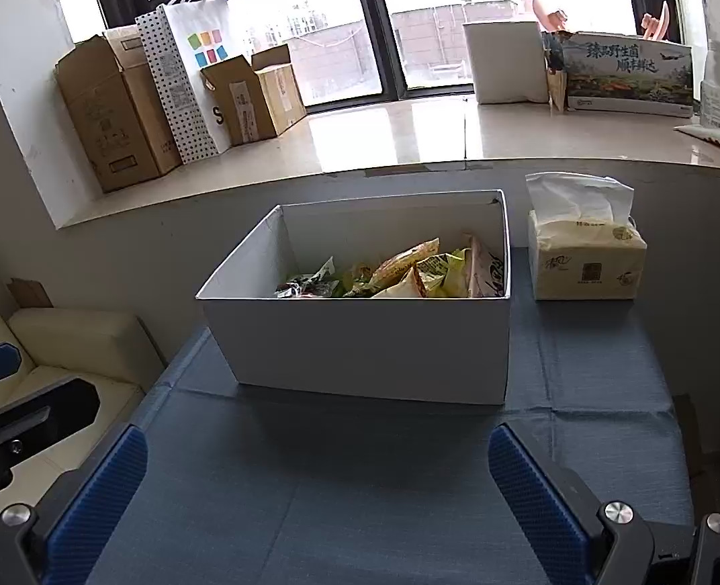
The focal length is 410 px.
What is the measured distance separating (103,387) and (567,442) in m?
1.022

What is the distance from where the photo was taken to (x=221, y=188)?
646 mm

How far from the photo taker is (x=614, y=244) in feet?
1.282

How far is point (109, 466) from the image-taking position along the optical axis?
0.261 feet

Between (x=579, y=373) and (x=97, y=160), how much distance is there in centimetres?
110.9

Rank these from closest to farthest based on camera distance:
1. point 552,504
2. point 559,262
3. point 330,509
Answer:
point 552,504 → point 330,509 → point 559,262

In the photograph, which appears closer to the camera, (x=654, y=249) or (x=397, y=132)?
(x=654, y=249)

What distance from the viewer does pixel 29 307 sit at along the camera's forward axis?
1.063 m

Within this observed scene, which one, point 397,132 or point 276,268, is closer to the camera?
point 276,268

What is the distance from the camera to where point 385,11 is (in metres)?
0.867

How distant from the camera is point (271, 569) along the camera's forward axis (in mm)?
262

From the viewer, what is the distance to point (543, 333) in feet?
1.362

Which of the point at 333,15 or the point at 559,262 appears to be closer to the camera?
the point at 559,262

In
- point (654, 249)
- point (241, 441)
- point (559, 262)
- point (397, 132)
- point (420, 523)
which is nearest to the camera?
point (420, 523)

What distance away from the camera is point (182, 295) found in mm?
810

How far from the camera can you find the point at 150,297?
84.4 centimetres

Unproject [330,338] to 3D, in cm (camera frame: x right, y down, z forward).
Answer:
(-2.5, 4.0, 35.6)

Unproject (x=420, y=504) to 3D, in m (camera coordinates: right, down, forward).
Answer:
(0.051, 0.165, 0.291)

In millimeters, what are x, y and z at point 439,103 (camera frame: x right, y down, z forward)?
(193, -437, 876)

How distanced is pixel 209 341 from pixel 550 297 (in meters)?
0.433

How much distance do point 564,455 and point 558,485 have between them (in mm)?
267

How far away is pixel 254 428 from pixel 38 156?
0.870 metres

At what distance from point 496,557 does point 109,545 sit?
0.338m
